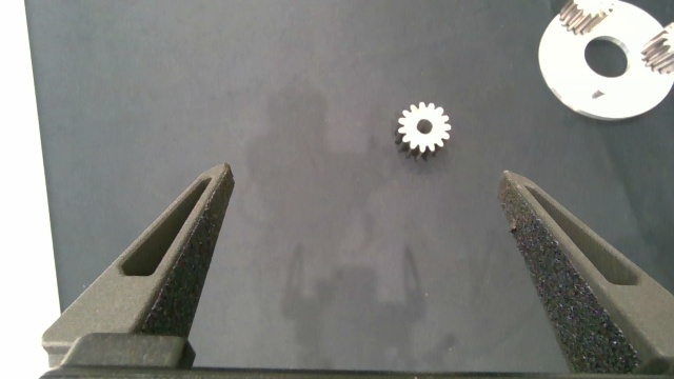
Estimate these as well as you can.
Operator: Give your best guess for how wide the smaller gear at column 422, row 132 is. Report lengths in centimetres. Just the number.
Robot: 4.8
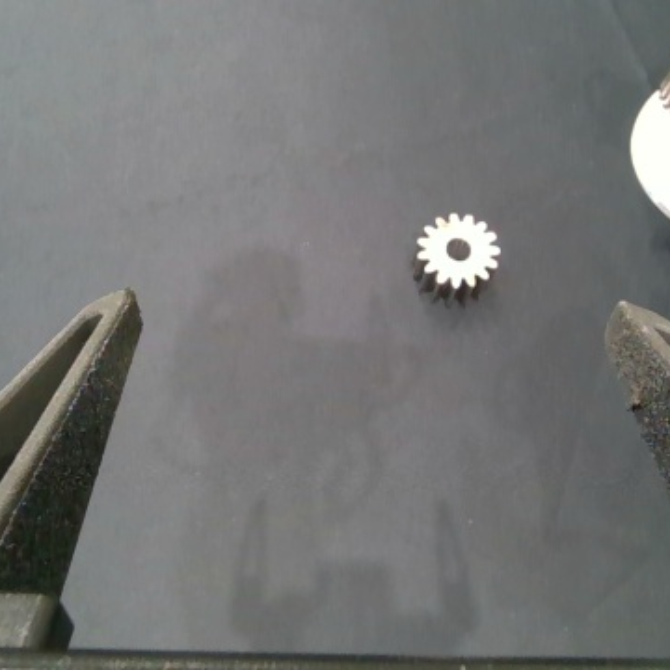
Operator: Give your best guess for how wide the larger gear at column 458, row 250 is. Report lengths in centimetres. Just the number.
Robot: 4.8
